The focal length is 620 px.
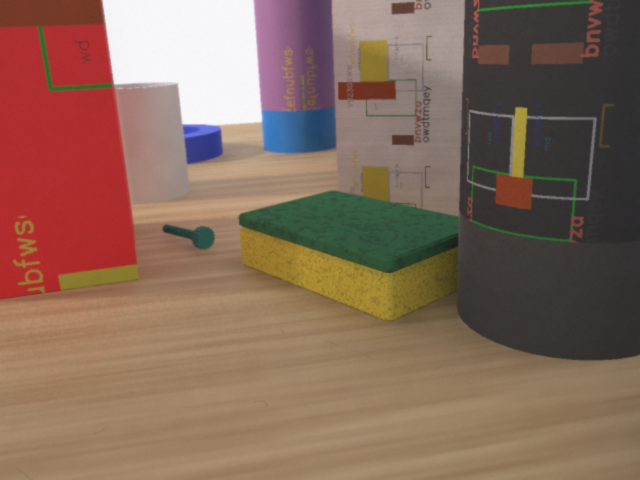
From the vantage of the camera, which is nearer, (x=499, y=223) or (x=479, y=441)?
(x=479, y=441)

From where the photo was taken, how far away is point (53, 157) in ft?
0.859

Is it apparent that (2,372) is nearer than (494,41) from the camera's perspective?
No

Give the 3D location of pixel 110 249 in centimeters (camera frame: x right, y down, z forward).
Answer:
(-9.4, 0.4, 28.0)

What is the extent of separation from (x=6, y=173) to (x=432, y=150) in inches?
8.53

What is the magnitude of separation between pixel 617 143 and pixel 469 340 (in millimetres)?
81

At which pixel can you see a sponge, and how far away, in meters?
[355,251], 0.236 meters

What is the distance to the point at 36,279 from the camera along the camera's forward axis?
27.4cm

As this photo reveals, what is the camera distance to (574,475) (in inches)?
5.90

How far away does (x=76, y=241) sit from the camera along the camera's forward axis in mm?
274

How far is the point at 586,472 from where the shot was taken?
151mm

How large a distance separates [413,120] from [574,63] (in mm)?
177

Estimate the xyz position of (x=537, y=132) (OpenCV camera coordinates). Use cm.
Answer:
(6.5, -3.2, 18.6)

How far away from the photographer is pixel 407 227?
10.23 inches

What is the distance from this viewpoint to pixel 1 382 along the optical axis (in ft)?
0.668

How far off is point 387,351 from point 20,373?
0.406 feet

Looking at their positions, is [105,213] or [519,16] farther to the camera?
[105,213]

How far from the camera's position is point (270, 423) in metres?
0.175
